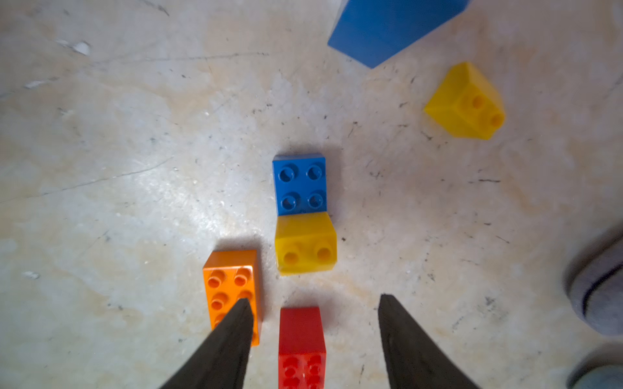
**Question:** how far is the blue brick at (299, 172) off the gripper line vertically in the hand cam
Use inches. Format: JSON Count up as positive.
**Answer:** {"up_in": 1.5}

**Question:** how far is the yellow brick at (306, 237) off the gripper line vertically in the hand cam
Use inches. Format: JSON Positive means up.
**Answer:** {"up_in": 0.7}

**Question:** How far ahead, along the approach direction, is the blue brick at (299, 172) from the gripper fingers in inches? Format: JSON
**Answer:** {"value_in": 2.3}

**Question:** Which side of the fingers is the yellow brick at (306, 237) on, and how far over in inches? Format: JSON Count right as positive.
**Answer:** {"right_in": -0.2}

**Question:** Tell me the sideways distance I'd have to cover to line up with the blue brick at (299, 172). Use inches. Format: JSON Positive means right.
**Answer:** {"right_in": -0.4}

